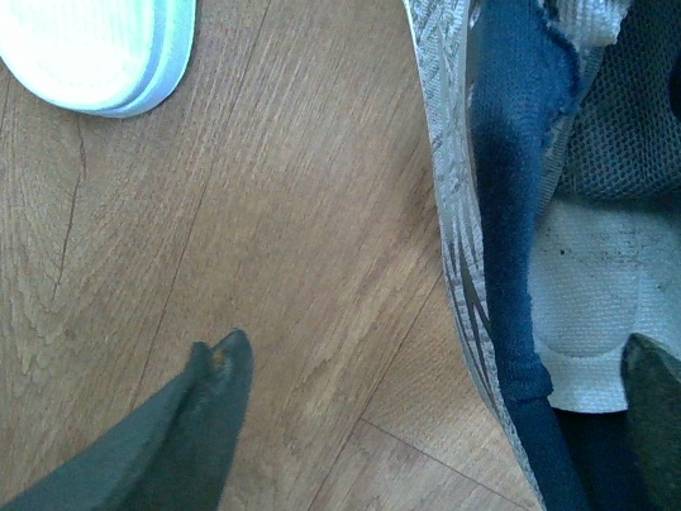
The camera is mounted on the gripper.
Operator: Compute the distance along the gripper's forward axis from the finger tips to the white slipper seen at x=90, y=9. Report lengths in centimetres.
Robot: It's 12.4 centimetres.
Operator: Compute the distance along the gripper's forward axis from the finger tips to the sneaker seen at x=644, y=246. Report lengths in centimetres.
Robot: It's 3.6 centimetres.
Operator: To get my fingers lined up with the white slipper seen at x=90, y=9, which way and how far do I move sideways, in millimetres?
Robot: Approximately 117 millimetres left.
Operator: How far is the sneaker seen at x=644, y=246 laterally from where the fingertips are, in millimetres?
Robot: It comes to 59 millimetres right.
